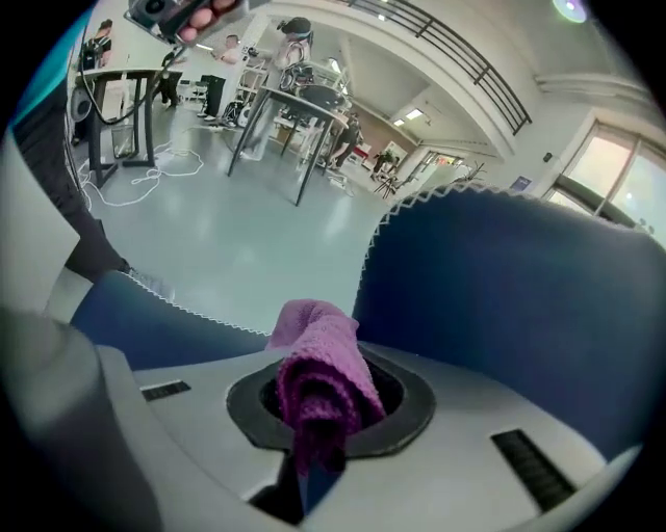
Q: depth from camera for the point at (332, 203)
A: The point at (332, 203) lies at roughly 64.4 inches from the camera.
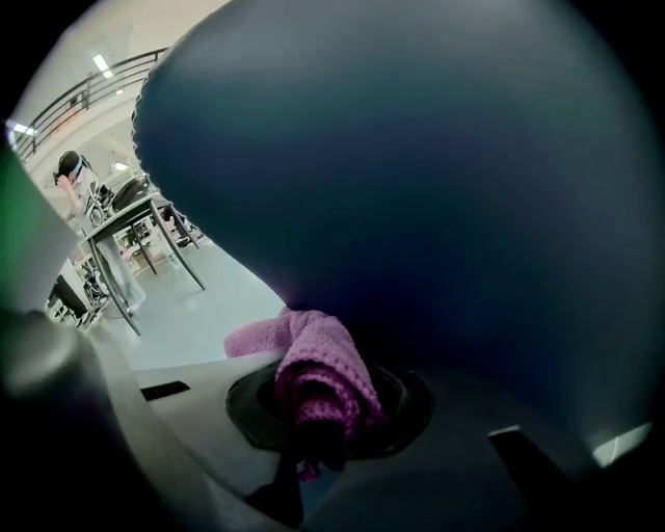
Q: depth from camera for the point at (278, 309)
A: The point at (278, 309) lies at roughly 29.5 inches from the camera.
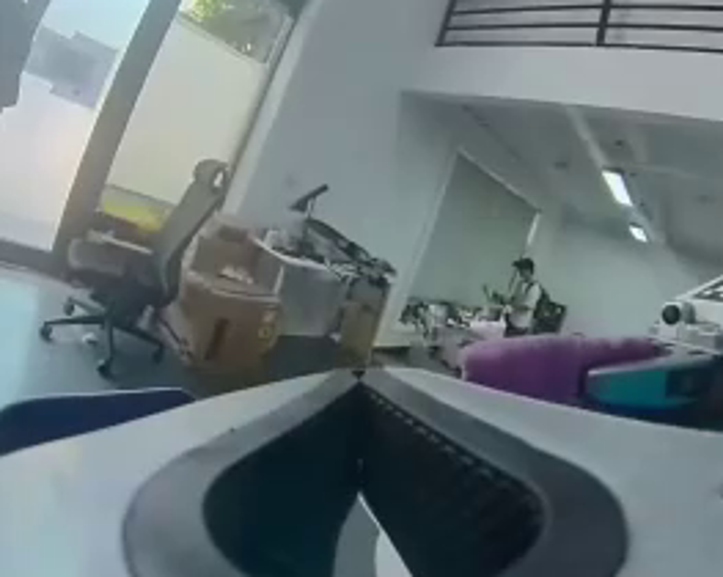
Q: depth from camera for the cloth seen at (567, 364)
A: The cloth seen at (567, 364) lies at roughly 10.0 inches from the camera.
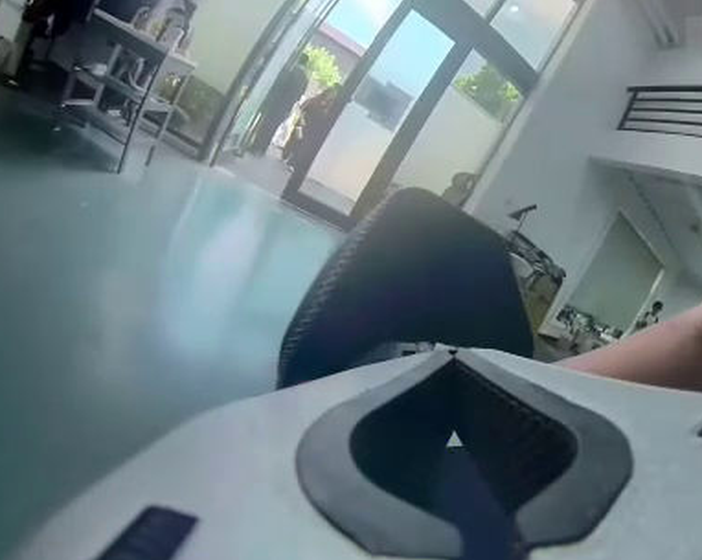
Q: depth from camera for the chair seen at (397, 283)
A: The chair seen at (397, 283) lies at roughly 13.6 inches from the camera.
